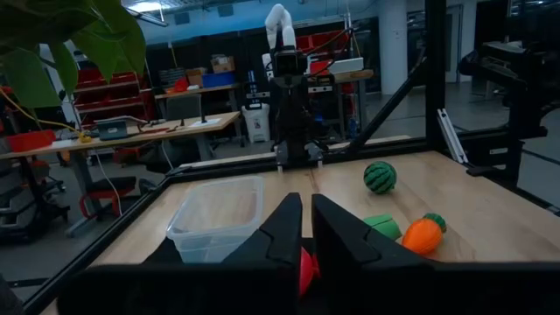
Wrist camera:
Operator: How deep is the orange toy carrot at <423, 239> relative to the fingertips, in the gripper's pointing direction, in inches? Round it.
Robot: Only counting the approach direction, the orange toy carrot at <423, 239> is forward of the fingertip plane by 8 inches.
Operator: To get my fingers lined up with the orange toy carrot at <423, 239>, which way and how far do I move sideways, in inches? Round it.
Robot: To line the gripper up with the orange toy carrot at <423, 239>, it needs to move 7 inches to the right.
